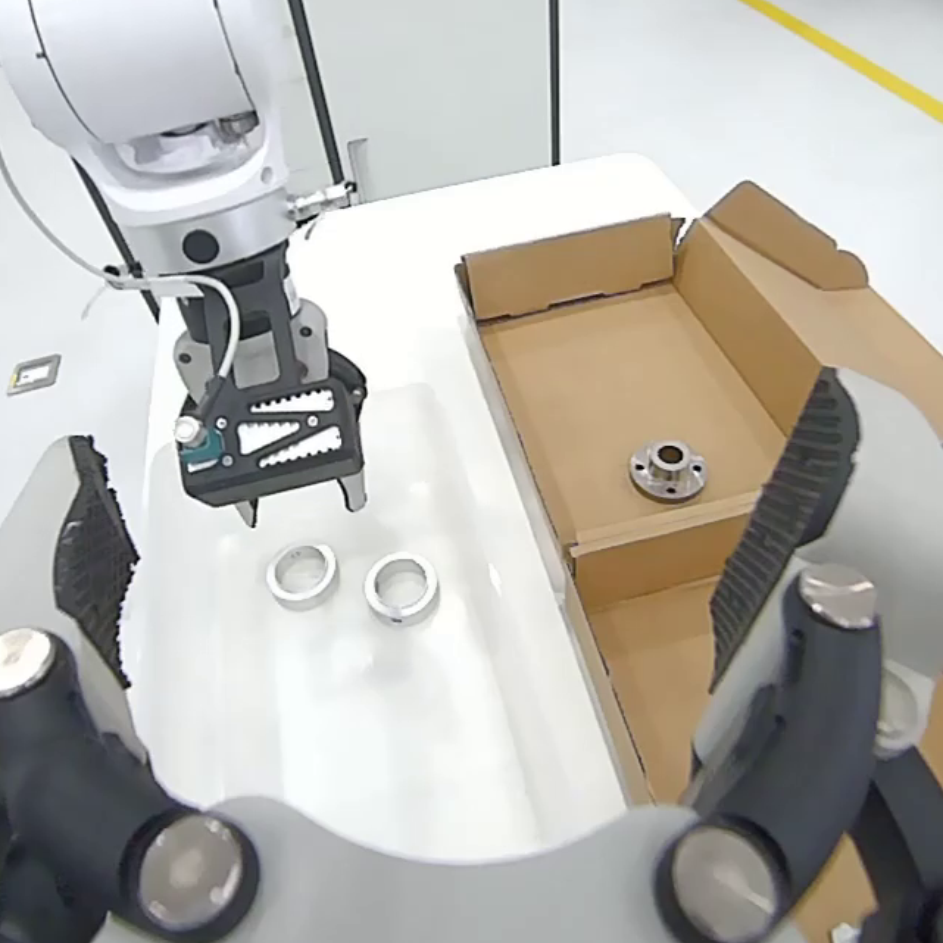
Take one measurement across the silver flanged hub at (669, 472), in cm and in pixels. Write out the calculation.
Actual size ≈ 5.8 cm
Opposite edges: (630, 472), (706, 472)
Size in pixels = 706 - 630 = 76 px
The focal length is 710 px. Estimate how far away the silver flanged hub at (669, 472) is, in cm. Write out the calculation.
Depth = focal length × actual size / size in pixels = 710 × 5.8 / 76 = 54.2 cm
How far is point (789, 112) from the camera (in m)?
2.302
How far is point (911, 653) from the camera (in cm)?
8.0
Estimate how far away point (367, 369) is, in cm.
65.1
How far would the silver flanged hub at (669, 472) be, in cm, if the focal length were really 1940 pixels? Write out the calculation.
Depth = focal length × actual size / size in pixels = 1940 × 5.8 / 76 = 148.1 cm
